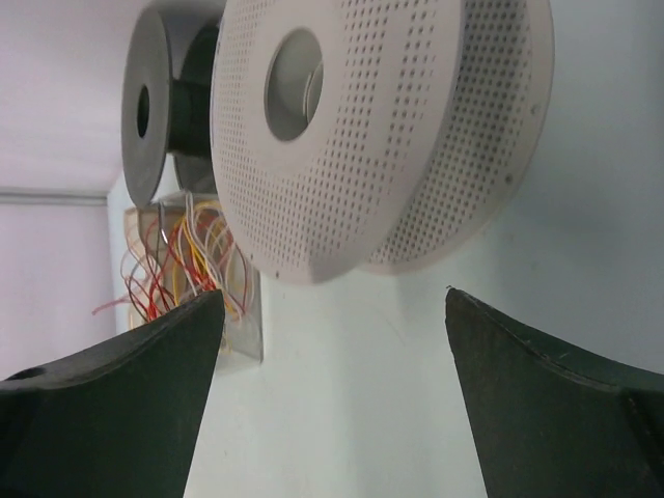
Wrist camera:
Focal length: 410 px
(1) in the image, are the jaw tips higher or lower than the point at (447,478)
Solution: In the image, the jaw tips appear higher than the point at (447,478).
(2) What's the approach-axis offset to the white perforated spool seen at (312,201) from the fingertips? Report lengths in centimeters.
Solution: 5.5 cm ahead.
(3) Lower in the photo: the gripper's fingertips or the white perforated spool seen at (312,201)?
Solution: In the photo, the gripper's fingertips appear lower than the white perforated spool seen at (312,201).
